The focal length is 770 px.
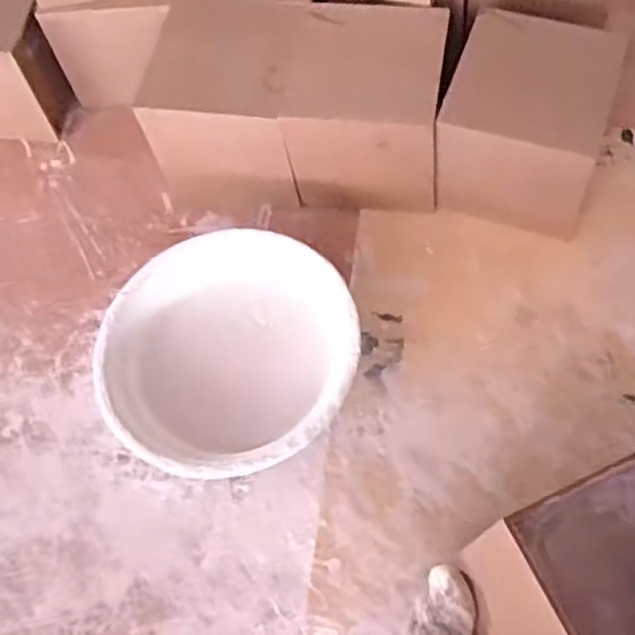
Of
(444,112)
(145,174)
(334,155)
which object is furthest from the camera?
(145,174)

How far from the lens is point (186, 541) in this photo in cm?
51.7

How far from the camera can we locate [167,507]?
0.531 metres

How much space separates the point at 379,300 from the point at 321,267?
0.205ft

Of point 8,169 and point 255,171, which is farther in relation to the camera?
point 8,169

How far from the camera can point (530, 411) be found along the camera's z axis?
0.523 metres

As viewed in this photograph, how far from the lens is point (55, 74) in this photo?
65.3cm

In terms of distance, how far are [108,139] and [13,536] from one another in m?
0.334

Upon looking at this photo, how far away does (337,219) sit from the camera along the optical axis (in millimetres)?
614

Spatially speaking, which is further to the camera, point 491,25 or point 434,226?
point 434,226

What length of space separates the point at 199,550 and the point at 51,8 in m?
0.418

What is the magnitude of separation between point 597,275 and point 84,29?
0.445 metres

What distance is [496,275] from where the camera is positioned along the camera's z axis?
22.38 inches

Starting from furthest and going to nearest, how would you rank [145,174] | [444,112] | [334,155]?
[145,174] → [334,155] → [444,112]

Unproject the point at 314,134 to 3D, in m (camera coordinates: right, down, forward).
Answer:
(-0.002, -0.130, 0.536)

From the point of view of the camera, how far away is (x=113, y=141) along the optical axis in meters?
0.678

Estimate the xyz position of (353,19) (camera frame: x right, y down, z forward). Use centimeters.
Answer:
(2.7, -22.4, 55.9)

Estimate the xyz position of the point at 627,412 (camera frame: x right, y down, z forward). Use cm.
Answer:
(21.1, 6.4, 51.6)

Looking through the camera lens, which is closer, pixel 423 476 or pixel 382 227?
pixel 423 476

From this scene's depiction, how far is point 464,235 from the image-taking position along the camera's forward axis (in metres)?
0.583

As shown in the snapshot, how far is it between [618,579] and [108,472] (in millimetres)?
340

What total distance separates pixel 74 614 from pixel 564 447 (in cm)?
33.0

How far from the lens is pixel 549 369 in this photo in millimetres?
534
